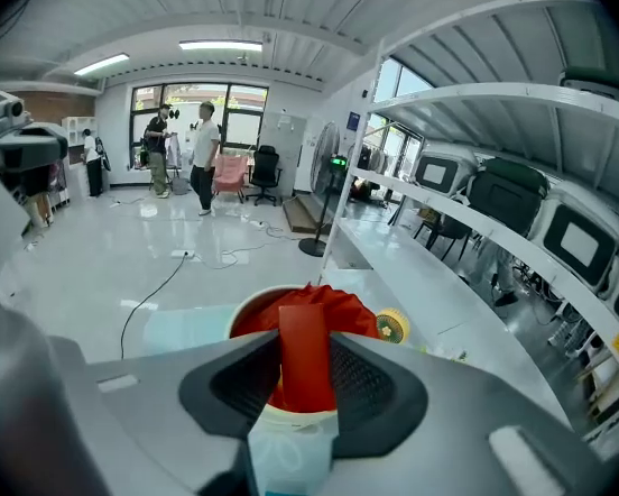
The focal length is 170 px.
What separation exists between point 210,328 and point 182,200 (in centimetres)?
331.1

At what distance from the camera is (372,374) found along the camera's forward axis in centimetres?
6.4

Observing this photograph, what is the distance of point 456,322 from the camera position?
0.51 meters

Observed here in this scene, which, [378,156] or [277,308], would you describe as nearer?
[277,308]

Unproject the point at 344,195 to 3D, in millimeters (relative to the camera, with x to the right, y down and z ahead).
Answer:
(249, -369, 1143)

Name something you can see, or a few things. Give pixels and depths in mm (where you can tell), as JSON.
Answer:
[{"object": "red block", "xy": [304, 354], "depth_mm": 104}, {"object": "container", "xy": [295, 418]}]

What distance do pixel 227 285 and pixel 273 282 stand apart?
1.308 ft

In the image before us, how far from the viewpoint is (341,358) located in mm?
92

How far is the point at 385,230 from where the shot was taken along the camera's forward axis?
48.20 inches

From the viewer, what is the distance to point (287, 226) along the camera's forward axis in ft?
8.37

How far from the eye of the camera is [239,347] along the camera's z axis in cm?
8.0

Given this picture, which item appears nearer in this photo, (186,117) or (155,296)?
(155,296)

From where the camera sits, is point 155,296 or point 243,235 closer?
point 155,296

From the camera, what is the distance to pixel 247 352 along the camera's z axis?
7.6 cm

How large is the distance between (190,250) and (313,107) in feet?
12.49

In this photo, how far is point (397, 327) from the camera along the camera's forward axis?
0.918ft

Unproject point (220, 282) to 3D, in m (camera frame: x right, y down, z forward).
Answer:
(-0.756, 0.290, 1.309)

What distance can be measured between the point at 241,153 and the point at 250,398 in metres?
4.49
